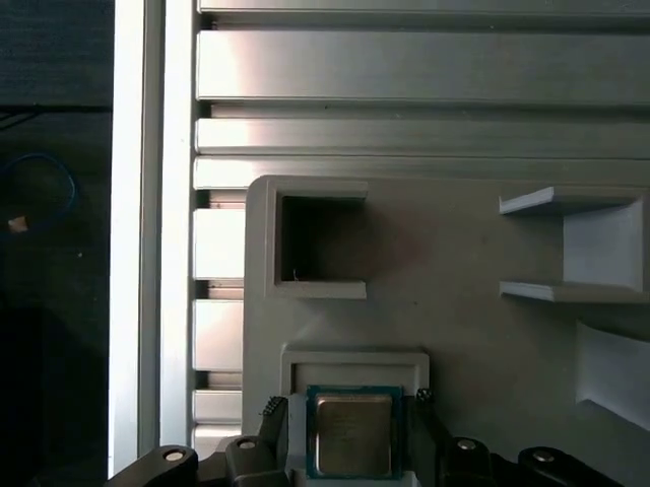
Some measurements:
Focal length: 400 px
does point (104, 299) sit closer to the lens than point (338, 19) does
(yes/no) No
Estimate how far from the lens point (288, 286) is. About 5.2 in from the camera.
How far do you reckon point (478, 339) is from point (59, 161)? Close to 46.7 in.
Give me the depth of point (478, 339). Maybe 6.7 in.
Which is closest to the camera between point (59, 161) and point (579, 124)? Closer: point (579, 124)
